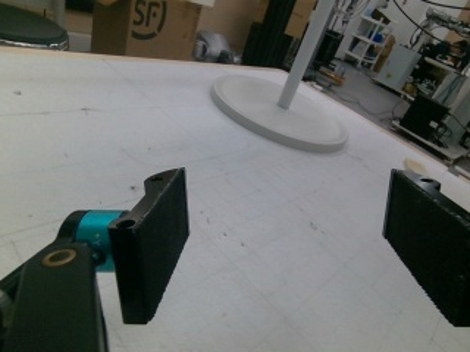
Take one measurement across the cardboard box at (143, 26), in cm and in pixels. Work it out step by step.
True size ≈ 56.8 cm
Edge pixels: (92, 22), (196, 31)
Apparent size = √((196 - 92)² + (31 - 22)²) = 104 px
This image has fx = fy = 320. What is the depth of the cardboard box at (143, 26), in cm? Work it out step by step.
Depth = focal length × true size / apparent size = 320 × 56.8 / 104 = 174.8 cm
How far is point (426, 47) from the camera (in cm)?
385.5
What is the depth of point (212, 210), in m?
0.241
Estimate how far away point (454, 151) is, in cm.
298.2
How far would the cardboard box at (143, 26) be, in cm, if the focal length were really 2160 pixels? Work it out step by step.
Depth = focal length × true size / apparent size = 2160 × 56.8 / 104 = 1179.7 cm
